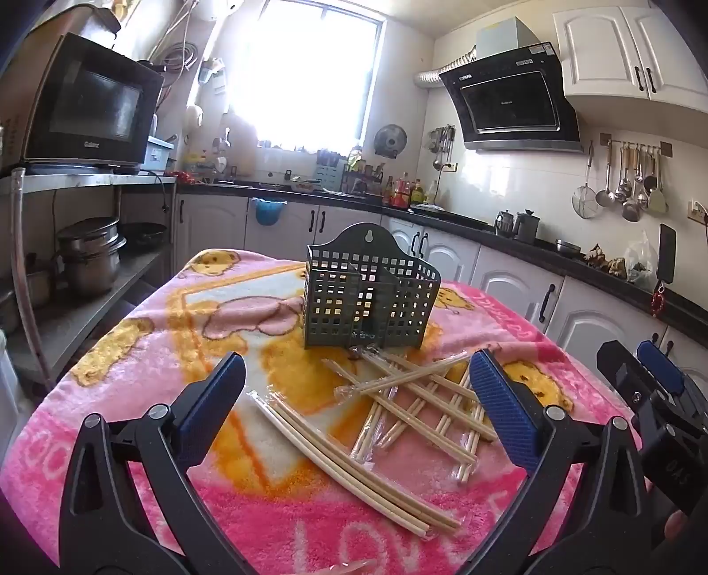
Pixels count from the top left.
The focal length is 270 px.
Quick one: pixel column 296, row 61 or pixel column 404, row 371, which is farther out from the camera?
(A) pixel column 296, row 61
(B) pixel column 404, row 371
A
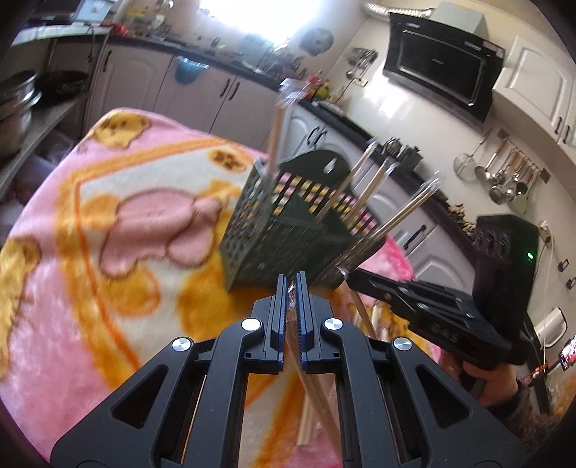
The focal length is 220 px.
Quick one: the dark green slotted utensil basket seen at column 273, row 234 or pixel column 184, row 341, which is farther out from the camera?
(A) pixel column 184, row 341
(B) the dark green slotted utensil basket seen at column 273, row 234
B
